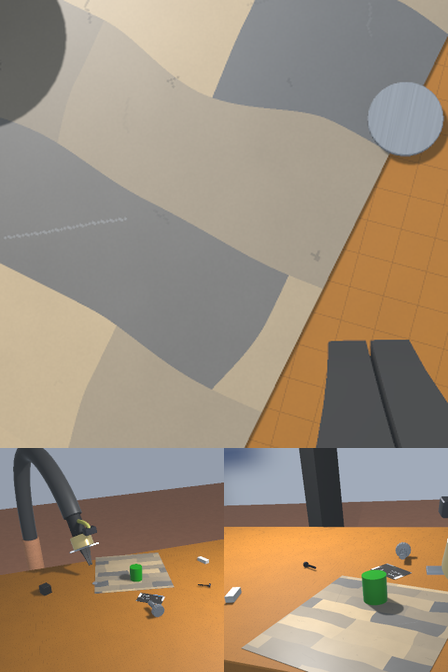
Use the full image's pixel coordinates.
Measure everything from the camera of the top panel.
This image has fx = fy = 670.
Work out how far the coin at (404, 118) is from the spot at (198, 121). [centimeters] The direct distance between the coin at (404, 118) and the spot at (198, 121) works out to 5.6 cm.
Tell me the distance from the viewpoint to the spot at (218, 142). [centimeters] The depth of the spot at (218, 142) is 18.3 cm.
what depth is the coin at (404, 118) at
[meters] The coin at (404, 118) is at a depth of 0.174 m.
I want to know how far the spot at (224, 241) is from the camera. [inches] The spot at (224, 241) sits 7.1 in from the camera.
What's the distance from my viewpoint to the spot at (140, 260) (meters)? The depth of the spot at (140, 260) is 0.184 m.
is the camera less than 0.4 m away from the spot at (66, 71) yes
